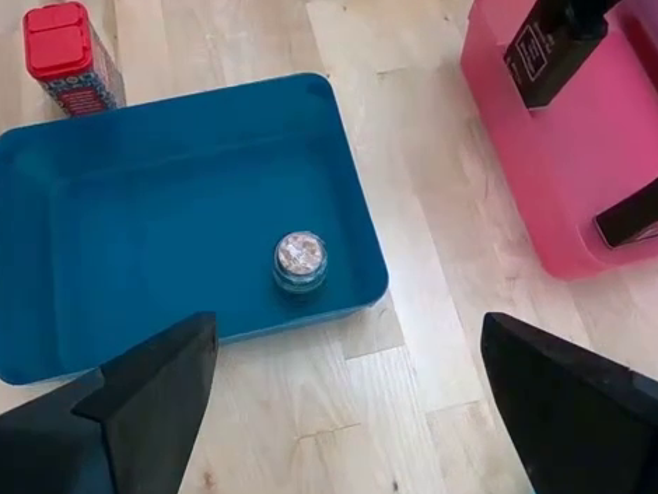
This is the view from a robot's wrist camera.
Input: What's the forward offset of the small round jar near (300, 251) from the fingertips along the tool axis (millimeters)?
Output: 192
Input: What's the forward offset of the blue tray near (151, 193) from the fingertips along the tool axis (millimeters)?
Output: 284
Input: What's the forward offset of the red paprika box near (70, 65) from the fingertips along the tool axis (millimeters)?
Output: 264
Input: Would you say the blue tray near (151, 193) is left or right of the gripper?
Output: left
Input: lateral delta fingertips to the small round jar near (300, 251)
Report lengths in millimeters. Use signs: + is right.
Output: -17
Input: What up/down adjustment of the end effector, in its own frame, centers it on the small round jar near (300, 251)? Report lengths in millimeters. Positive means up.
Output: -52
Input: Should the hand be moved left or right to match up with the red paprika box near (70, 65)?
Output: left
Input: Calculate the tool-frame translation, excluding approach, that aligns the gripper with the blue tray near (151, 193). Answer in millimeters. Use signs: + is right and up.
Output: (-145, -35)
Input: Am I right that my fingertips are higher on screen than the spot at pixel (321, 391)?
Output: yes
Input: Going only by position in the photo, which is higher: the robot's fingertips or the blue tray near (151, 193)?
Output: the blue tray near (151, 193)
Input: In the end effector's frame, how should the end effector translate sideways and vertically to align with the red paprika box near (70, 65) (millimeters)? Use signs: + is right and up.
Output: (-187, 67)
